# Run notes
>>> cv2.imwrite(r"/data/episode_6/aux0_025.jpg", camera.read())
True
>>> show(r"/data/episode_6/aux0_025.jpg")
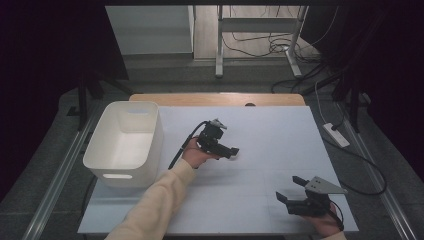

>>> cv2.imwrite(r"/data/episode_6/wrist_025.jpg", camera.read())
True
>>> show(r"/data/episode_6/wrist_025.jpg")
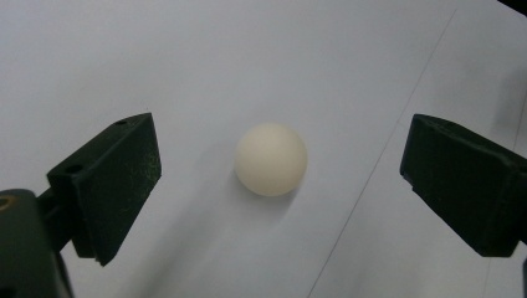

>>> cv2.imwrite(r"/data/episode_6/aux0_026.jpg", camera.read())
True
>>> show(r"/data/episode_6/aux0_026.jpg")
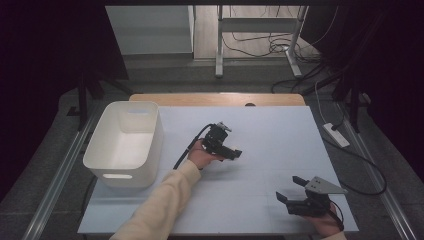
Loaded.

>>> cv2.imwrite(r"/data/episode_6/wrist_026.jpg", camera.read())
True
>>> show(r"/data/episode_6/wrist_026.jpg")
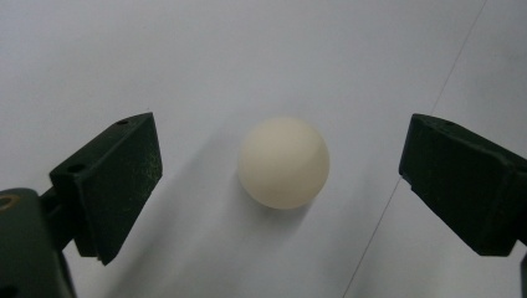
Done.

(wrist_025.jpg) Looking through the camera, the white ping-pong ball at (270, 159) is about 13 centimetres away.
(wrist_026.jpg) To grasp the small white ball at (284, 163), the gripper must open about 4 centimetres.
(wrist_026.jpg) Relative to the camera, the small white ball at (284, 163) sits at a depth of 10 centimetres.
